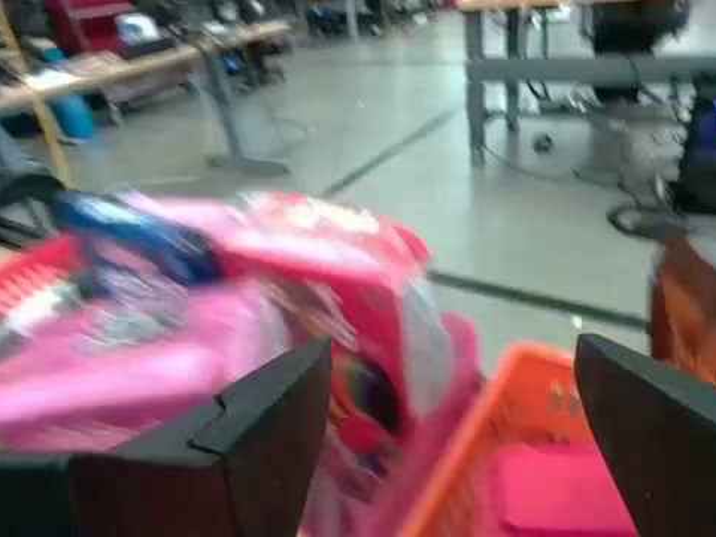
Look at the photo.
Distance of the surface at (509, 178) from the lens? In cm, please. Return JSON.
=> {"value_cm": 238.3}
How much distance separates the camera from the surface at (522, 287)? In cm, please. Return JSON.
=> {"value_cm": 162.7}
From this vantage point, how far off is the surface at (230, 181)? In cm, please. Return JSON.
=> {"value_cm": 290.3}
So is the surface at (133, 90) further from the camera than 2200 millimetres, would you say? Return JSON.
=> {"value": true}
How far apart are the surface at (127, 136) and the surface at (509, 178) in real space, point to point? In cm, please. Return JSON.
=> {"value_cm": 313.9}
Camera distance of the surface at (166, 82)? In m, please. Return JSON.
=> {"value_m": 4.887}
